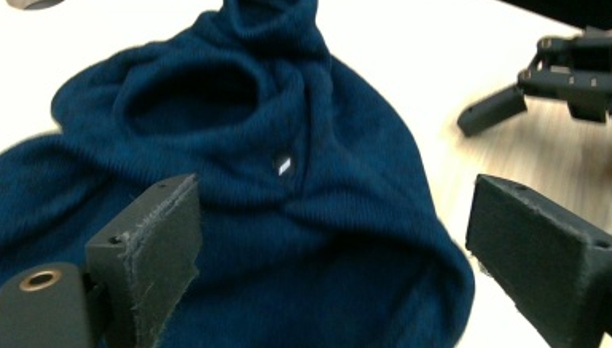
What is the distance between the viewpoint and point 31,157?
0.596 ft

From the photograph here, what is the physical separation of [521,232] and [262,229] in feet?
0.38

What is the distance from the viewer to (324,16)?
0.30 metres

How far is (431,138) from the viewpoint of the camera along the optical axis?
24.0 centimetres

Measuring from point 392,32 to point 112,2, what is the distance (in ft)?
0.80

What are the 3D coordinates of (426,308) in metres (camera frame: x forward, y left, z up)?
(0.157, -0.054, -0.061)

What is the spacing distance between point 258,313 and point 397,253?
0.241 feet

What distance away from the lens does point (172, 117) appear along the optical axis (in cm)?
20.7

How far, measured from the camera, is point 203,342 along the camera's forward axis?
15.8 centimetres

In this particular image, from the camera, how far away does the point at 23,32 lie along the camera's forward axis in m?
0.26

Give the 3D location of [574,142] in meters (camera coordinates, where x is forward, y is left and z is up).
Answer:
(0.247, -0.193, 0.022)

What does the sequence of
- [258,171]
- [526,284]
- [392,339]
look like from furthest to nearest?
[258,171]
[392,339]
[526,284]

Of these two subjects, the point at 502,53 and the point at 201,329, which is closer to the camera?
the point at 201,329

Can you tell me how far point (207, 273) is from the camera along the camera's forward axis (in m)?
0.17

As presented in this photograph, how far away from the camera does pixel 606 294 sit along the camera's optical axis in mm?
63

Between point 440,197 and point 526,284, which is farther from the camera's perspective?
point 440,197

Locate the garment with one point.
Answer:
(270,177)

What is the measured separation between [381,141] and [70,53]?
0.781ft
